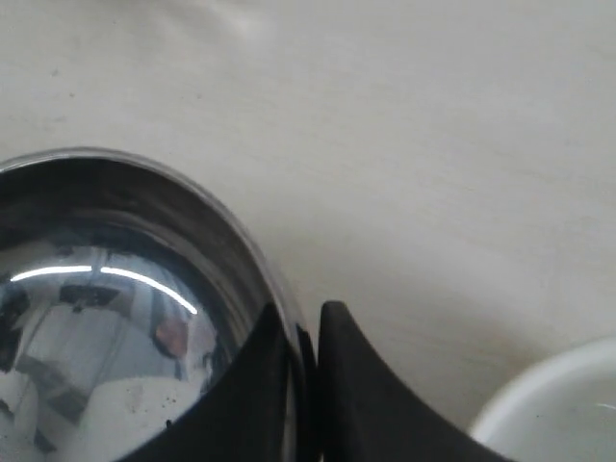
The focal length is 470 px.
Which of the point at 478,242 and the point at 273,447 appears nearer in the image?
the point at 273,447

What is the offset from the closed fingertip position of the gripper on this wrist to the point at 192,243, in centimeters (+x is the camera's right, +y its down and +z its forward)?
(-3.5, -2.2, 2.5)

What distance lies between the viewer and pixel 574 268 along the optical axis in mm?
185

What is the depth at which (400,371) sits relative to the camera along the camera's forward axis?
0.184 m

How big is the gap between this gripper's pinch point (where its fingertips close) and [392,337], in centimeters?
7.7

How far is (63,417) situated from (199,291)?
4.9 cm

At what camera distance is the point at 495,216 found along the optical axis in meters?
0.195

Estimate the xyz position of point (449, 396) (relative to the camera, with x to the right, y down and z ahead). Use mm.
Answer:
(53, 69, 179)

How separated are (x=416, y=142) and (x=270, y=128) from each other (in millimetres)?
66

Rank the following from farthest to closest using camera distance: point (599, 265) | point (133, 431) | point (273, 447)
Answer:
point (599, 265) > point (133, 431) > point (273, 447)

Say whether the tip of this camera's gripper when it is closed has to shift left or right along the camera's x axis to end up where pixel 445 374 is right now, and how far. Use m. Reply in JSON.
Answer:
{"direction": "right", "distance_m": 0.053}

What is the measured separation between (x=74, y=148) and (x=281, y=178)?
4.01 inches

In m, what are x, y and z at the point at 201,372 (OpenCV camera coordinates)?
(-0.030, 0.046, 0.135)

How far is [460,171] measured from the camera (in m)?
0.201

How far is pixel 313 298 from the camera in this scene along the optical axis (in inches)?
7.69

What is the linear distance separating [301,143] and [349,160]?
0.023 m

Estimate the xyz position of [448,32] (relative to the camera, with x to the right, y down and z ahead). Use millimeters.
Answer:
(65, -83, 220)

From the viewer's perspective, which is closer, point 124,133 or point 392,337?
point 392,337

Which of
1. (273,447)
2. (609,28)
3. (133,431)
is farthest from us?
(609,28)

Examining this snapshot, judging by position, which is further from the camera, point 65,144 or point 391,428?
point 65,144

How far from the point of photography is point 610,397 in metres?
0.170

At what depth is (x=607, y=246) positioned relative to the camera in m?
0.185

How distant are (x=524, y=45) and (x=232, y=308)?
0.172 m

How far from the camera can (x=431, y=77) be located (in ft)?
0.706

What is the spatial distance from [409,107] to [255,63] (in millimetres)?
77

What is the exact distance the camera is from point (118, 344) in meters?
0.138

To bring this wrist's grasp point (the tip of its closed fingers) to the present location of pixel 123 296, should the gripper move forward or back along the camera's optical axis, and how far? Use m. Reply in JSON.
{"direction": "forward", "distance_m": 0.022}
